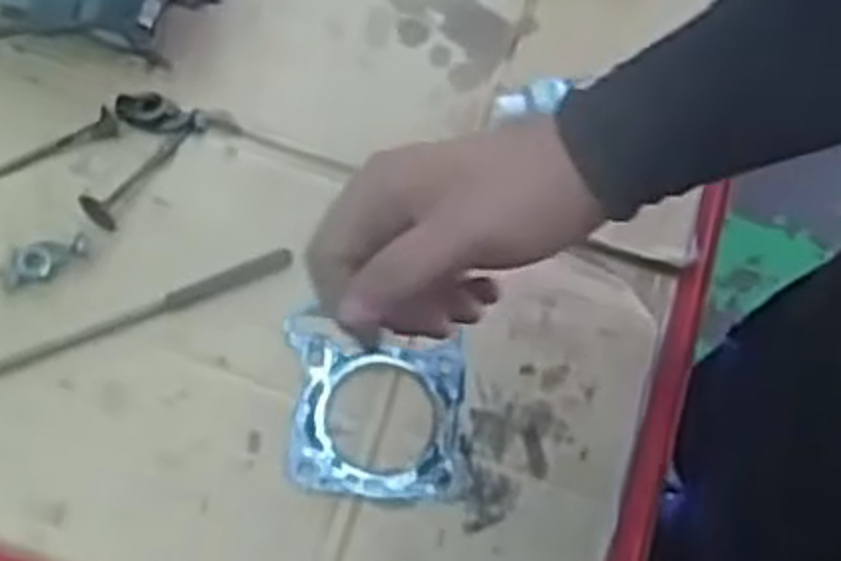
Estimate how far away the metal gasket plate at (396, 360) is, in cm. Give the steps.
Edge pixels: (382, 339), (382, 504)
Physical size: about 9.2 cm
Apparent size = 504 - 339 = 165 px
Focal length: about 1220 px
Distance = focal length * physical size / apparent size = 1220 * 9.2 / 165 = 68.0 cm
